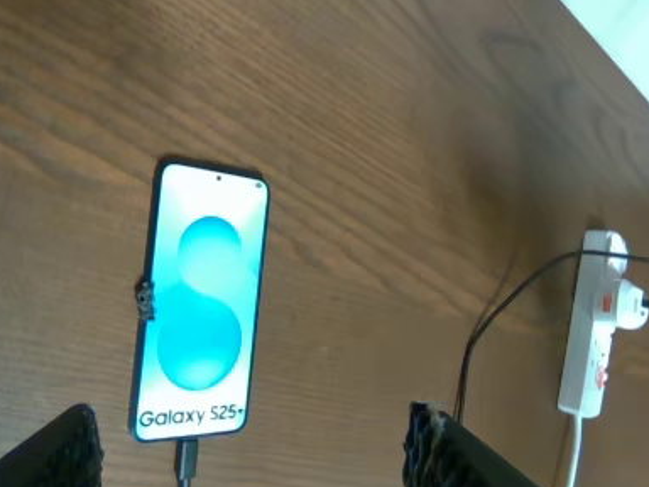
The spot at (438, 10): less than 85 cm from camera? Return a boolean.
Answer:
True
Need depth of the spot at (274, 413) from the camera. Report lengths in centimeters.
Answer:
Approx. 36.3 cm.
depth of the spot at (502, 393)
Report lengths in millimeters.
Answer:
Approx. 551 mm.
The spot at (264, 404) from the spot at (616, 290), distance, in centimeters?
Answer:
Approx. 42.3 cm.
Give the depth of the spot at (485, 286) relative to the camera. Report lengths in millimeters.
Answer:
Approx. 525 mm.
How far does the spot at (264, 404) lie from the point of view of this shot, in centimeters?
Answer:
Approx. 35.7 cm.
